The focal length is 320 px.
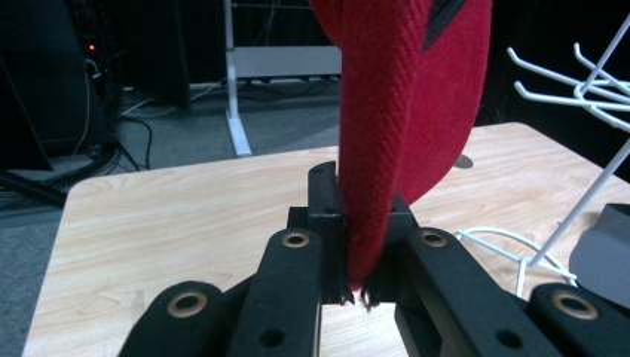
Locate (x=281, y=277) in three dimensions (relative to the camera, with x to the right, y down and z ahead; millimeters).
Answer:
(-6, 19, 62)

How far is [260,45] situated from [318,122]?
1.734 ft

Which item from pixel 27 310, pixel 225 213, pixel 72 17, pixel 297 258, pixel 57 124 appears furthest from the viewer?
pixel 57 124

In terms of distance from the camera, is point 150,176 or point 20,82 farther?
point 20,82

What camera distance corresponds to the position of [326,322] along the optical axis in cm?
28.9

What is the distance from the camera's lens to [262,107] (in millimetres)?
1896

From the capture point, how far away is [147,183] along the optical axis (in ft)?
1.343

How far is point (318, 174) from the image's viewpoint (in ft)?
0.350

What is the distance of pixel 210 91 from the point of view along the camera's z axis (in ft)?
6.457

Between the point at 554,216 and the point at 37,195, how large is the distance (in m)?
1.392

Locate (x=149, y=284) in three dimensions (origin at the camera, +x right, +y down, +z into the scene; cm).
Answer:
(-15.5, 9.9, 30.0)

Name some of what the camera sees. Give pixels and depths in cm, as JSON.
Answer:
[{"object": "red fabric", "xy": [401, 112], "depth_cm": 6.3}]

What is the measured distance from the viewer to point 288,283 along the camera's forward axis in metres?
0.061

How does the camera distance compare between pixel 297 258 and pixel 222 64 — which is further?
pixel 222 64

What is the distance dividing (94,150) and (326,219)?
160.2 centimetres

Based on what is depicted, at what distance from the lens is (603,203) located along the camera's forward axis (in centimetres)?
47.6

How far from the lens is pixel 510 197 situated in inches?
18.22

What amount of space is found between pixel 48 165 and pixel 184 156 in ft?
1.602
